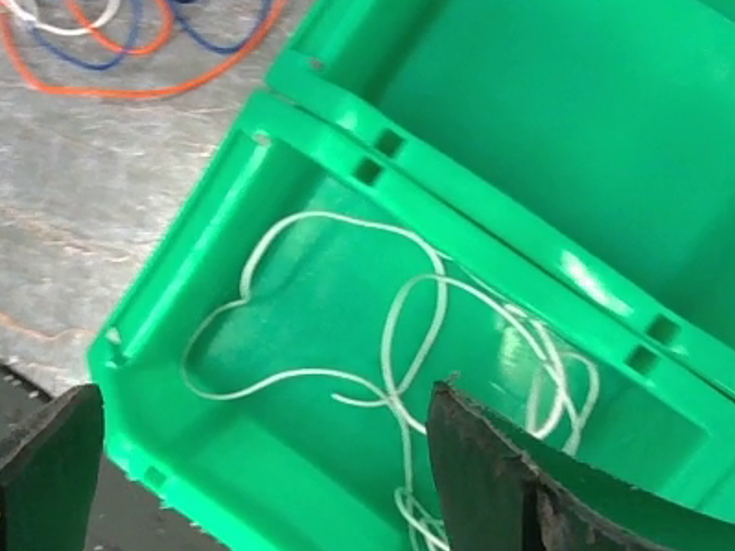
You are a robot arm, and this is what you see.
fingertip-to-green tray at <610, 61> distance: 19.4 centimeters
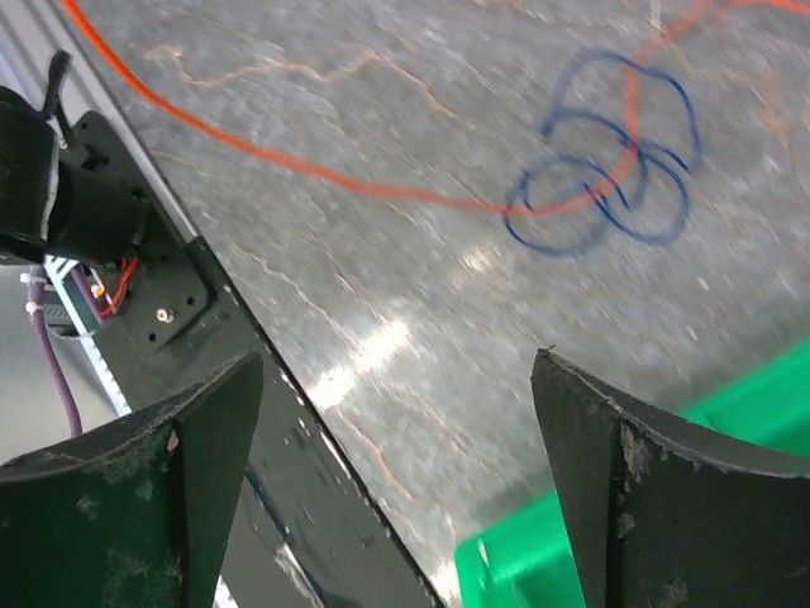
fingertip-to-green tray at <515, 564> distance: 13.8 centimeters
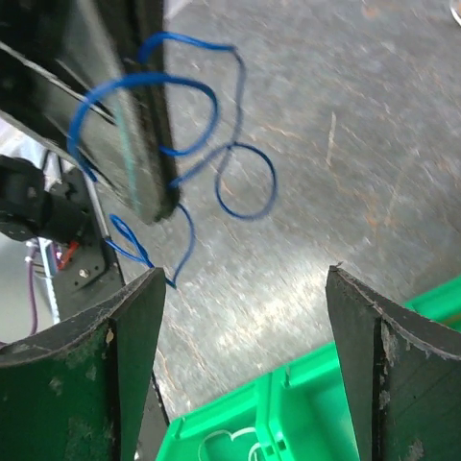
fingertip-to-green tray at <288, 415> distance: 19.7 centimeters
